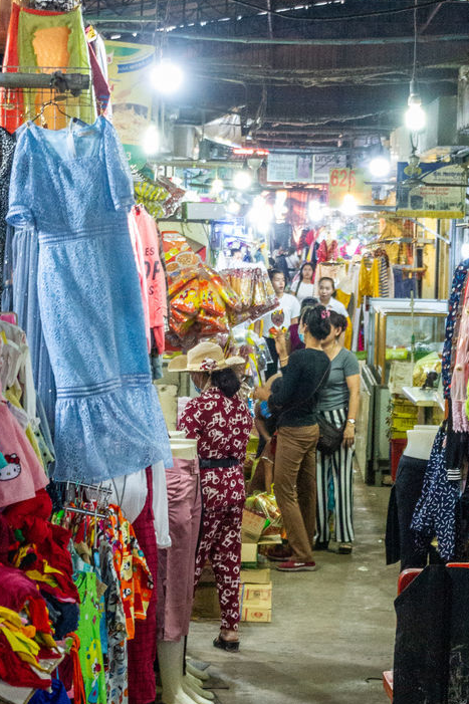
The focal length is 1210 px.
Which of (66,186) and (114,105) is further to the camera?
(114,105)

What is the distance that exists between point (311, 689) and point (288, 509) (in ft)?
9.56

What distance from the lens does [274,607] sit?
8.48 meters

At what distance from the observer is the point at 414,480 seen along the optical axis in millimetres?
7389

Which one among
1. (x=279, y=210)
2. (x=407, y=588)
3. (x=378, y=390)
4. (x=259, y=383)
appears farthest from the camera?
(x=279, y=210)

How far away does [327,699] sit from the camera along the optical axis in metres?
6.55

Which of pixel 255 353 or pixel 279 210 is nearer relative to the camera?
pixel 255 353

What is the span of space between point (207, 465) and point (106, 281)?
297 cm

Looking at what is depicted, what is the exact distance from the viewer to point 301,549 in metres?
9.67

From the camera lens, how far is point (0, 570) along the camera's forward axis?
309 centimetres

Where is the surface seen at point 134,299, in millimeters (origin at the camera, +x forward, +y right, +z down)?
(4256, -347, -179)

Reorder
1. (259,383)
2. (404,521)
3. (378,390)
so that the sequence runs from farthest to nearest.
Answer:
(378,390), (259,383), (404,521)

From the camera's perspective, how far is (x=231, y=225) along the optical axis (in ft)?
46.7

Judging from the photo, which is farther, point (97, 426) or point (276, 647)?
point (276, 647)

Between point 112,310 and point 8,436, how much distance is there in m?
0.76

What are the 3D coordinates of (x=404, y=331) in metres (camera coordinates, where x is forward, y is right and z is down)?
(12.50, 1.75, -0.21)

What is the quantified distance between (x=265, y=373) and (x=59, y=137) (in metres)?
6.86

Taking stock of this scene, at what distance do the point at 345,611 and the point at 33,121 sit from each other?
193 inches

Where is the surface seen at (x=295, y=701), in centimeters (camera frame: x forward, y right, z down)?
(650, 33, 190)

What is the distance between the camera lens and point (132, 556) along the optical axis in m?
4.76

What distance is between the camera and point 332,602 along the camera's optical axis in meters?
8.59

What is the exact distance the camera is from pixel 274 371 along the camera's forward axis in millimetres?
11045

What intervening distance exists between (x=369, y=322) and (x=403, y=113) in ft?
28.2
